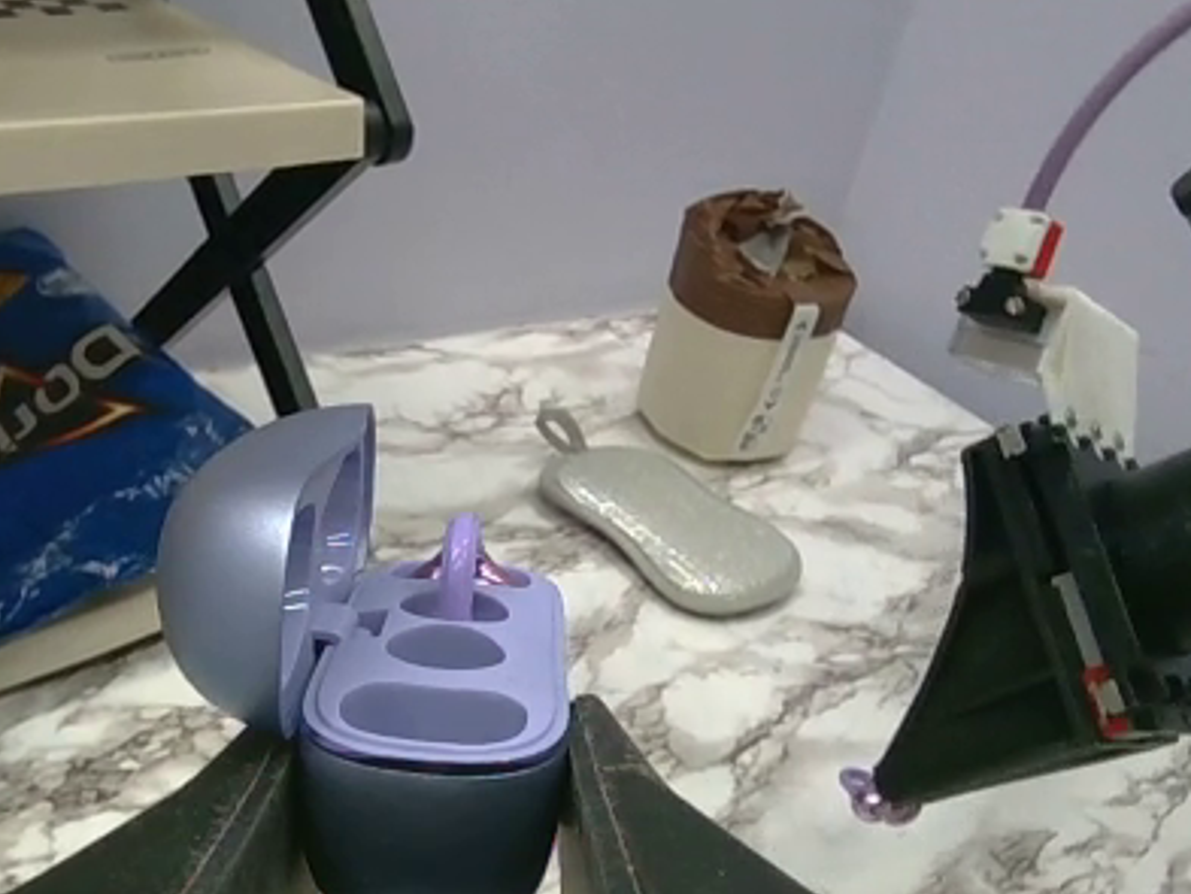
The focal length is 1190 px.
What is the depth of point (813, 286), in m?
0.681
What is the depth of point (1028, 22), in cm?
80.5
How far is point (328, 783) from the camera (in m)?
0.114
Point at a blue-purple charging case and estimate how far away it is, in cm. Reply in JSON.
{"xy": [428, 719], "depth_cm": 12.0}
